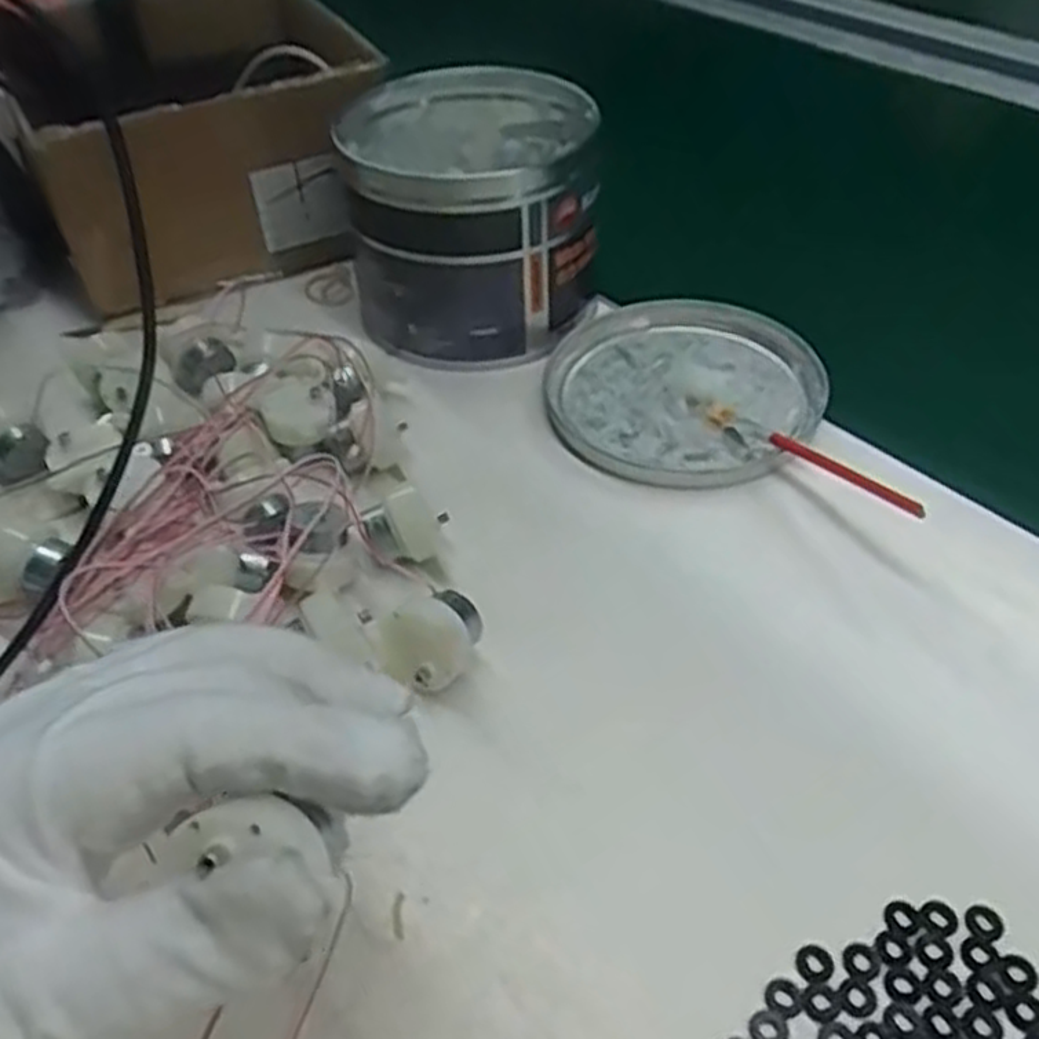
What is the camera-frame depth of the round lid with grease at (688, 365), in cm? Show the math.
Opposite edges: (543, 393), (829, 393)
Physical span across the line of sight: about 13.9 cm
Span in pixels = 829 - 543 = 286 px
Focal length: about 980 px
Distance = focal length * physical span / span in pixels = 980 * 13.9 / 286 = 47.6 cm
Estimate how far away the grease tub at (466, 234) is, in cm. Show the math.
Opposite edges: (466, 65), (466, 366)
Physical span across the line of sight: about 15.8 cm
Span in pixels = 366 - 65 = 301 px
Distance = focal length * physical span / span in pixels = 980 * 15.8 / 301 = 51.4 cm
